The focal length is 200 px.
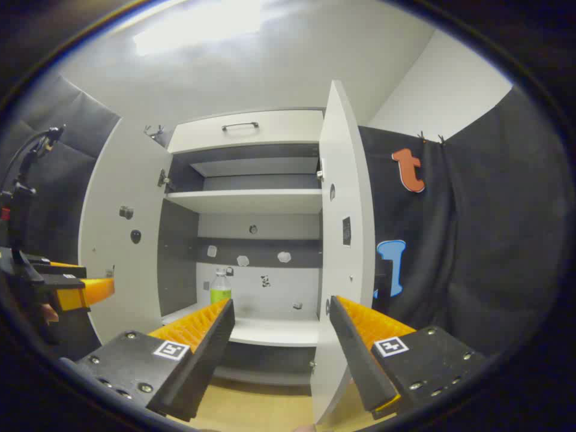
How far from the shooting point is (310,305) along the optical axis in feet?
2.099

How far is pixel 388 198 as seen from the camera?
32.48 inches

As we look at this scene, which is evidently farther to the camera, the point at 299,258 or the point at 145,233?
the point at 299,258

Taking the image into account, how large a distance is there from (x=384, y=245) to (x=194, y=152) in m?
0.868

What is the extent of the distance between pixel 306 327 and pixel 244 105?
214.9cm

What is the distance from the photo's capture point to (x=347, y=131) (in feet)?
0.731

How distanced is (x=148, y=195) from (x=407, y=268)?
1.071 metres

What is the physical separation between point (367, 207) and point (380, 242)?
709 millimetres

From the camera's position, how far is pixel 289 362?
0.519m

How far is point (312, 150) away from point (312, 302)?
591 millimetres

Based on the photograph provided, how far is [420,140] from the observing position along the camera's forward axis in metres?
0.875

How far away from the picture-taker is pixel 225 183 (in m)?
0.748

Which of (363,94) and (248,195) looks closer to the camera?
(248,195)

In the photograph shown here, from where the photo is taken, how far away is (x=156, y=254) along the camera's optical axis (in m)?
0.437

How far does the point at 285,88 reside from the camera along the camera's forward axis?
4.827ft

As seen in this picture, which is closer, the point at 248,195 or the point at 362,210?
the point at 362,210

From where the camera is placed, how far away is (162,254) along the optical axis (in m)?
0.474

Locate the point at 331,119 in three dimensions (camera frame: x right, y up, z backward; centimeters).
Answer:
(8.1, 20.0, -30.6)

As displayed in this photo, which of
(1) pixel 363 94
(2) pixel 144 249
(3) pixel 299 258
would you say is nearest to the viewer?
(2) pixel 144 249

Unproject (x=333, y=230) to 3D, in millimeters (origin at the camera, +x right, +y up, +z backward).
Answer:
(78, -27, -318)

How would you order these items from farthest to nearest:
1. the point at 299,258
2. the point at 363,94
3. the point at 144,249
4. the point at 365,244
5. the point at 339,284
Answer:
1. the point at 363,94
2. the point at 299,258
3. the point at 144,249
4. the point at 339,284
5. the point at 365,244

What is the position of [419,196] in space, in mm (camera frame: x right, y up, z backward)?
(669, 117, -811)

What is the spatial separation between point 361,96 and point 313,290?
2.120 meters
